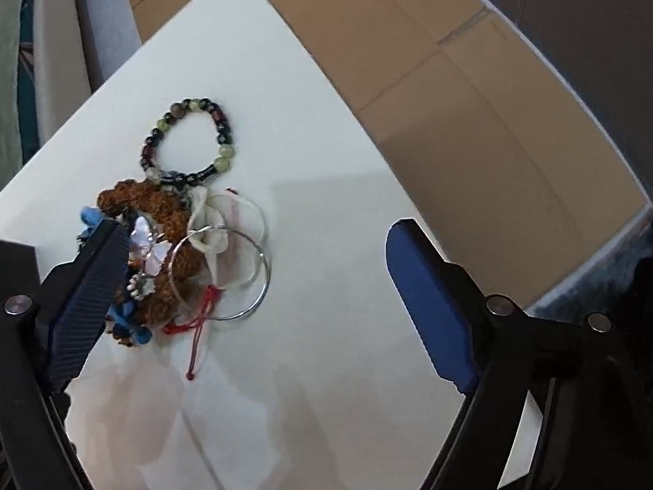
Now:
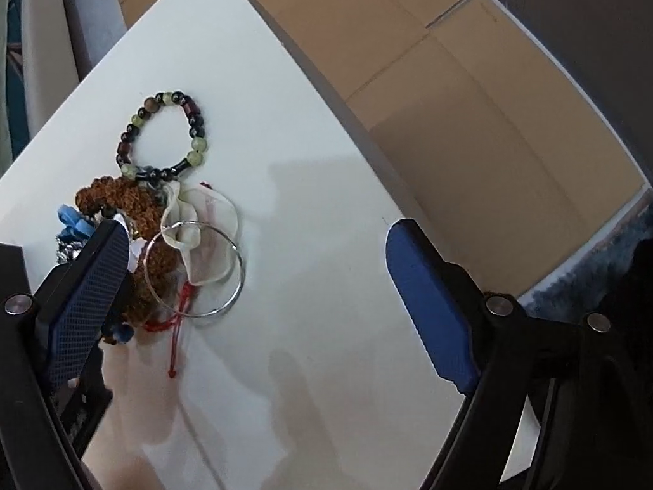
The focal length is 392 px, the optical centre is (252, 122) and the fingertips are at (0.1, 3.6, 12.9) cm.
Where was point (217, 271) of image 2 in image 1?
[241, 275]
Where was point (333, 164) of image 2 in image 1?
[359, 175]
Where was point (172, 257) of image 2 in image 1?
[197, 261]
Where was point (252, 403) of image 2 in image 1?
[260, 407]
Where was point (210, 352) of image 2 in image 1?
[214, 358]
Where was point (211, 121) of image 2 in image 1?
[239, 129]
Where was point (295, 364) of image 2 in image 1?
[296, 374]
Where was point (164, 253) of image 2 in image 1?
[190, 257]
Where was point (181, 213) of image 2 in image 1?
[207, 218]
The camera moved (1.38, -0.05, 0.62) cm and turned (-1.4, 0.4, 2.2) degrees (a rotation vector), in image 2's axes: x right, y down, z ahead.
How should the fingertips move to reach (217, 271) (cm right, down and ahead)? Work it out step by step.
Same point in image 1: (241, 275)
Lens distortion: small
Without the rotation = (241, 275) rotated by (1.4, -0.4, -2.2) degrees = (244, 264)
Disparity in x = 244 - 217 = 27 px
Pixels from centre = 244 - 252 = -8 px
Depth = (focal length · move right - pixels from centre · move ahead) / disparity = (392 · 1.38 - (-8) · 0.62) / 27 = (540.96 - (-4.96)) / 27 = 545.92 / 27 = 20.2 cm
Right of the camera ≈ -2.0 cm
Down from the camera ≈ 8.1 cm
Offset = (right, down, depth) - fingertips = (-2.0, 8.1, 20.2) - (0.1, 3.6, 12.9) = (-2.1, 4.5, 7.3) cm
Between the fingers? no
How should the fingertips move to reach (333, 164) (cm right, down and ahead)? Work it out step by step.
Same point in image 1: (359, 175)
Lens distortion: too large to triangulate
Estimated depth ≈ 17.9 cm
Right of the camera = (x - centre x) · depth / focal length = (333 - 252) · 17.9 / 392 = 3.7 cm
Down from the camera = (y - centre y) · depth / focal length = (164 - 122) · 17.9 / 392 = 1.9 cm
Offset = (right, down, depth) - fingertips = (3.7, 1.9, 17.9) - (0.1, 3.6, 12.9) = (3.6, -1.7, 5.0) cm
Between the fingers? no
